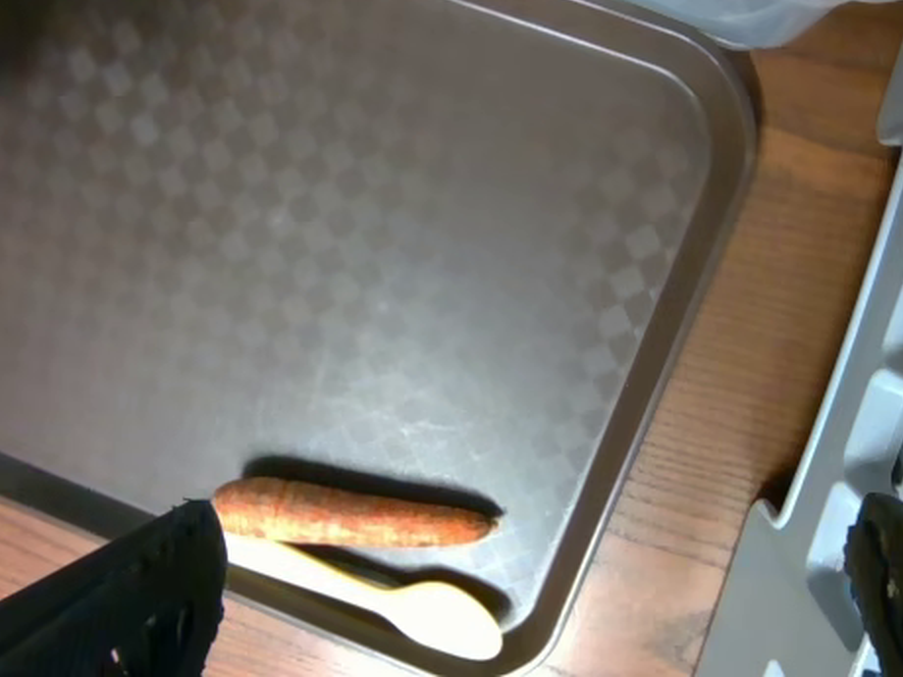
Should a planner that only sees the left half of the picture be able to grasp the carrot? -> Yes
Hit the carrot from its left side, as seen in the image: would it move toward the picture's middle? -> Yes
